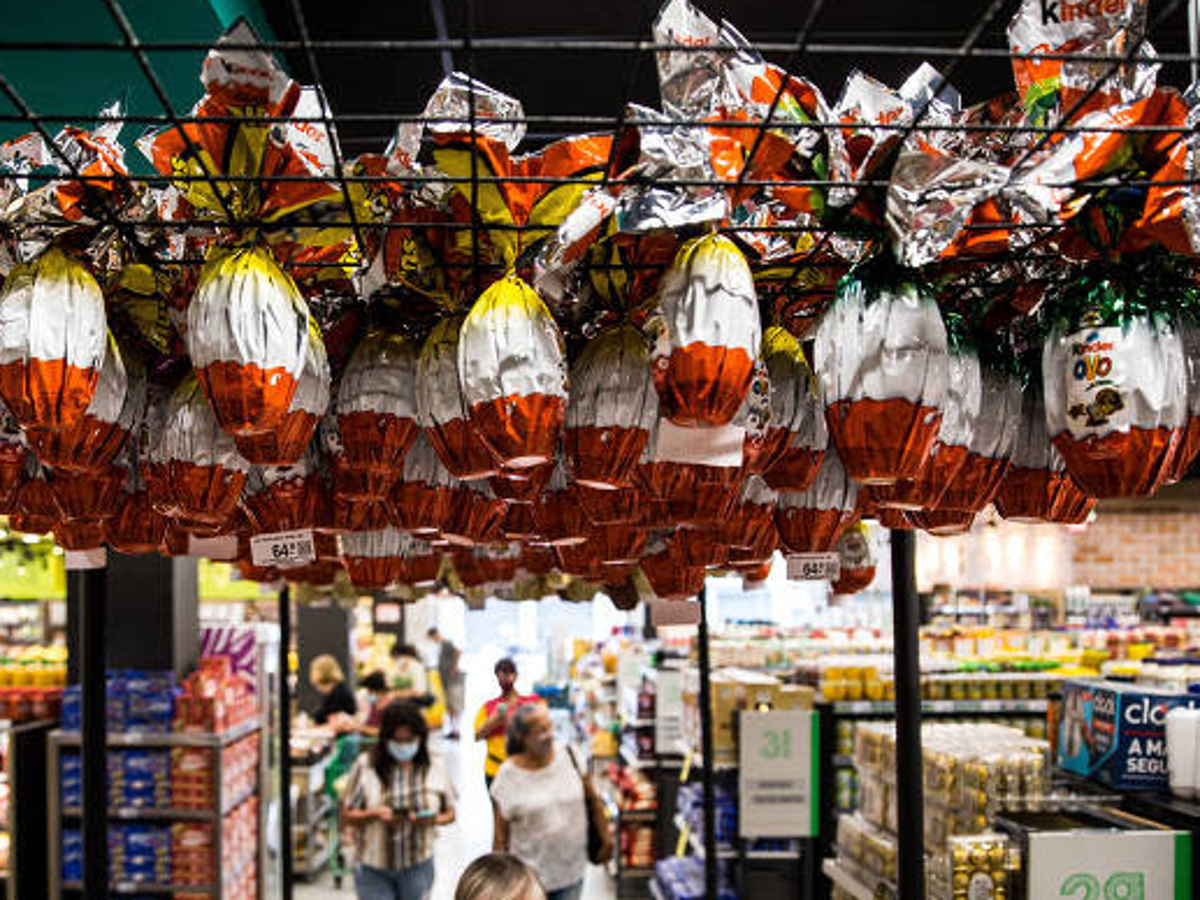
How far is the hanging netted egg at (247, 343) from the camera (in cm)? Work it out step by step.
Edge pixels: (246, 246), (246, 438)
Actual size ~ 21.5 cm
Size in pixels = 438 - 246 = 192 px
Focal length ~ 1030 px
Distance from the camera = focal length * actual size / size in pixels = 1030 * 21.5 / 192 = 115.3 cm
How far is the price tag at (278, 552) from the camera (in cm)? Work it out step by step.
Edge pixels: (249, 554), (315, 547)
Actual size ~ 10.9 cm
Size in pixels = sqrt((315 - 249)**2 + (554 - 547)**2) = 66 px
Distance from the camera = focal length * actual size / size in pixels = 1030 * 10.9 / 66 = 170.1 cm
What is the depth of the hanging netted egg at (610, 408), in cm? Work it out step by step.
Edge pixels: (622, 325), (601, 490)
Actual size ~ 21.3 cm
Size in pixels = sqrt((622 - 601)**2 + (490 - 325)**2) = 166 px
Distance from the camera = focal length * actual size / size in pixels = 1030 * 21.3 / 166 = 132.2 cm
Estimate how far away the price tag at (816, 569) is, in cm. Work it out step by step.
Edge pixels: (785, 569), (841, 566)
Actual size ~ 10.8 cm
Size in pixels = sqrt((841 - 785)**2 + (569 - 566)**2) = 56 px
Distance from the camera = focal length * actual size / size in pixels = 1030 * 10.8 / 56 = 198.6 cm
